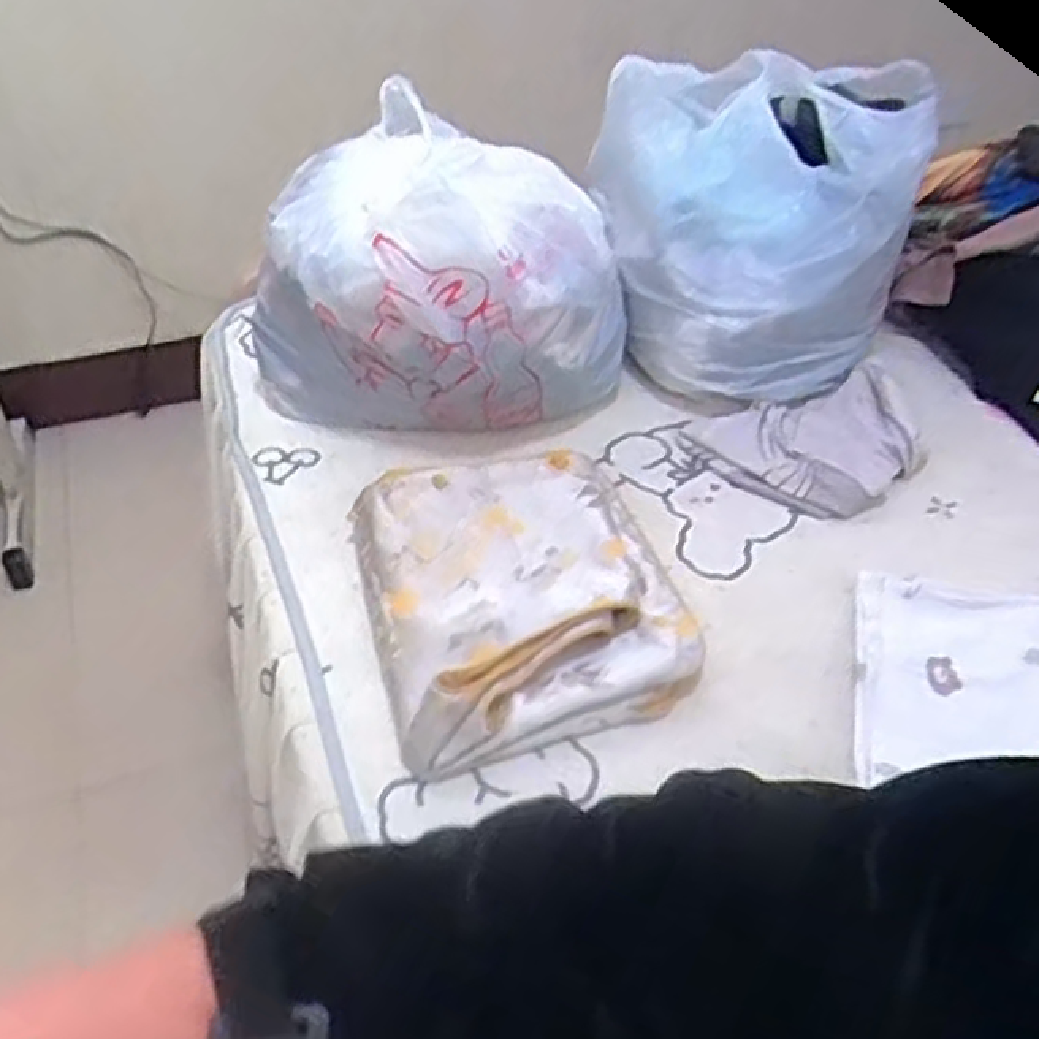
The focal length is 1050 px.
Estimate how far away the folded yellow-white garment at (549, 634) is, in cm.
82.9
